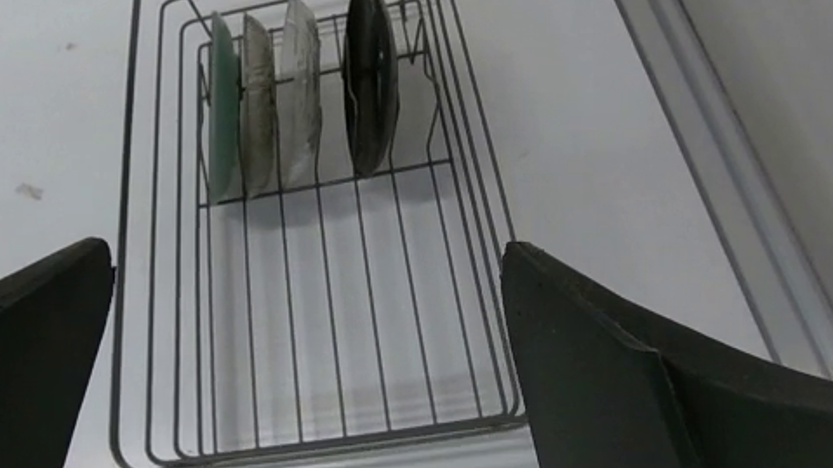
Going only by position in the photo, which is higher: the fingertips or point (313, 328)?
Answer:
The fingertips.
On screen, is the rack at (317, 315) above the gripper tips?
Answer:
No.
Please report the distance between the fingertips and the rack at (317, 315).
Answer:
Approx. 378 mm.
